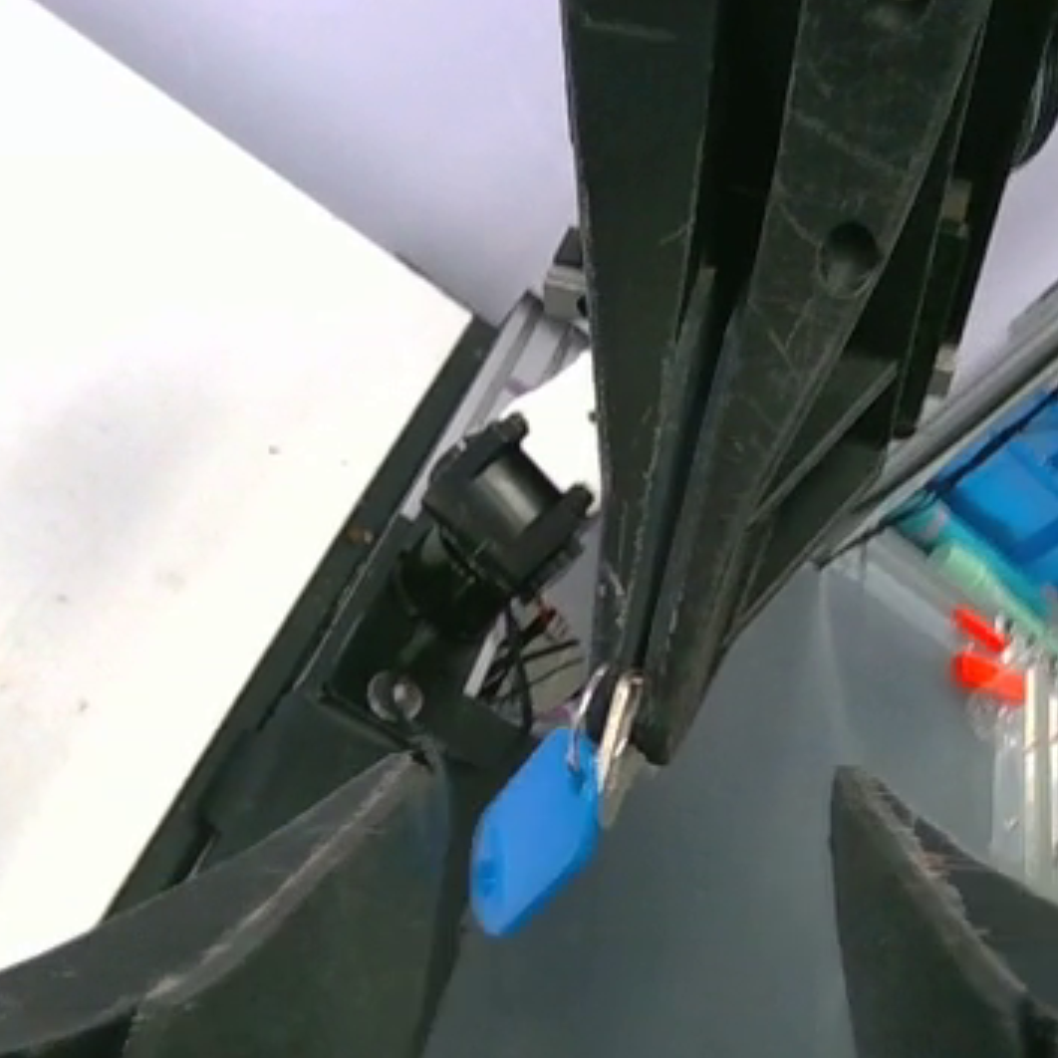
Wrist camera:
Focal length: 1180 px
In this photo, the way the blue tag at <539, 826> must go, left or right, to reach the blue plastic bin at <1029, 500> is right.
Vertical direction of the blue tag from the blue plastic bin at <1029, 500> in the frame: down
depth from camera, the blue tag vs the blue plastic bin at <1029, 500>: closer
